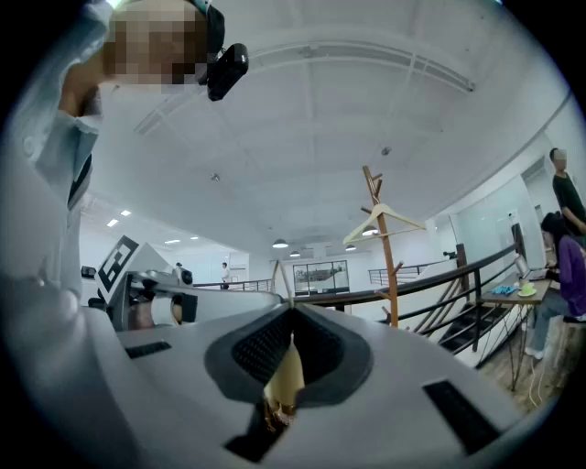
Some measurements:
> please estimate depth for the surface at (251,200)
Round it.
Roughly 4.0 metres.
> How big is the depth gap between the surface at (297,265) and the surface at (271,116)? Round it.
Roughly 4.5 metres.
> distance camera the surface at (271,162)
Round it.
Roughly 2.8 metres.
> From where this photo was taken, how far away is the surface at (199,159)? Round it.
Roughly 2.4 metres.
> Give me the difference in range between the surface at (188,147) and the surface at (322,300), the first being farther. Round it.
Roughly 1.2 metres.
